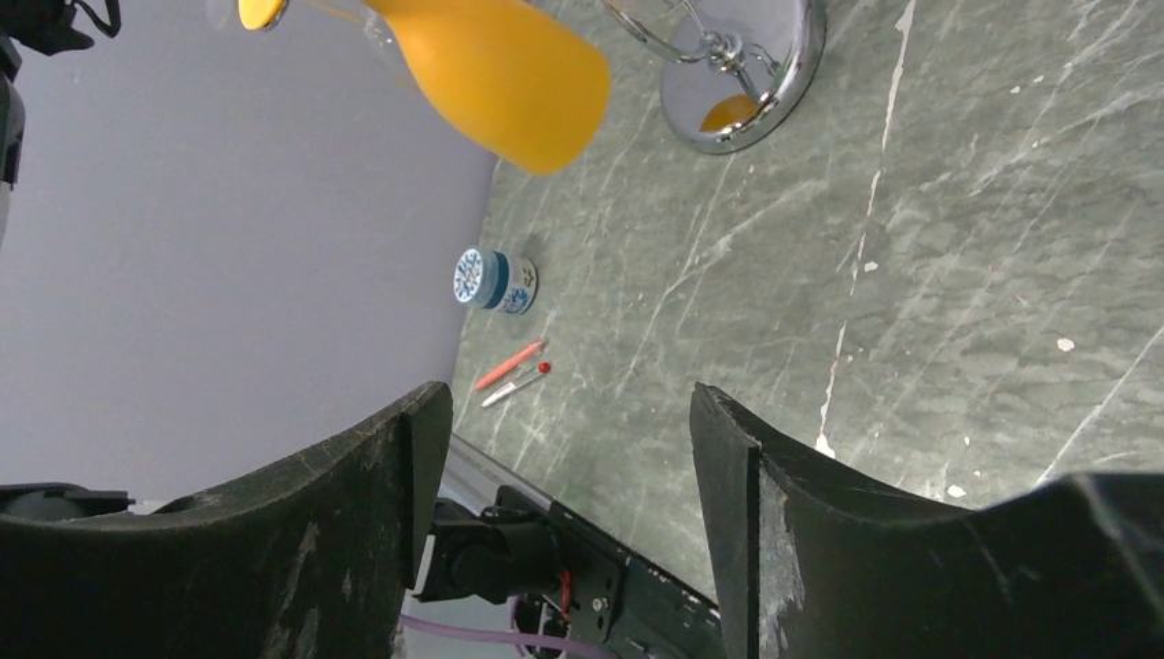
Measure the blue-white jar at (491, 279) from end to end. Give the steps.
Actual size ≈ 9.1 cm
Edges: (454, 272), (536, 289)
Size in pixels = sqrt((536 - 454)^2 + (289 - 272)^2) = 84 px
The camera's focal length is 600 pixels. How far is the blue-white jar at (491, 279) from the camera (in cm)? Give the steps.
Depth = focal length * actual size / size in pixels = 600 * 9.1 / 84 = 65.0 cm
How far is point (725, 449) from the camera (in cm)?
10.9
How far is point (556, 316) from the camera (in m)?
0.624
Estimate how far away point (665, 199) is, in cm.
52.9
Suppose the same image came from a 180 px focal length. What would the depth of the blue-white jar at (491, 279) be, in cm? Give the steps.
Depth = focal length * actual size / size in pixels = 180 * 9.1 / 84 = 19.5 cm
